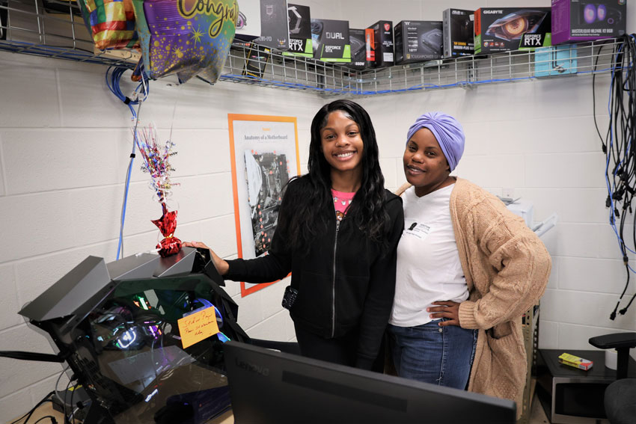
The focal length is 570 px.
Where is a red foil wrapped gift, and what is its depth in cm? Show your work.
Pixel: (167, 233)
Edges: (162, 205), (168, 256)
Apparent span = sqrt((168 - 162)^2 + (256 - 205)^2) = 51 px
Real span ≈ 14.5 cm
Depth = focal length * real span / apparent span = 570 * 14.5 / 51 = 162.1 cm
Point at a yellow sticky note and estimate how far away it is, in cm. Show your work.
Pixel: (197, 327)
Edges: (181, 338), (215, 314)
Apparent span = sqrt((215 - 181)^2 + (338 - 314)^2) = 42 px
Real span ≈ 11.1 cm
Depth = focal length * real span / apparent span = 570 * 11.1 / 42 = 150.6 cm
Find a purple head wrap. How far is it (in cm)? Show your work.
Pixel: (442, 134)
Edges: (420, 116), (463, 152)
Apparent span = sqrt((463 - 420)^2 + (152 - 116)^2) = 56 px
Real span ≈ 18.7 cm
Depth = focal length * real span / apparent span = 570 * 18.7 / 56 = 190.3 cm
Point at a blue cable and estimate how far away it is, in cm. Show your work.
Pixel: (129, 102)
Edges: (119, 258), (126, 68)
Apparent span = sqrt((126 - 119)^2 + (258 - 68)^2) = 190 px
Real span ≈ 67.8 cm
Depth = focal length * real span / apparent span = 570 * 67.8 / 190 = 203.4 cm
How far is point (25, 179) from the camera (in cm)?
179.3
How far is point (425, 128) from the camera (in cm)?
188.9
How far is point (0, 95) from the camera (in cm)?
172.4
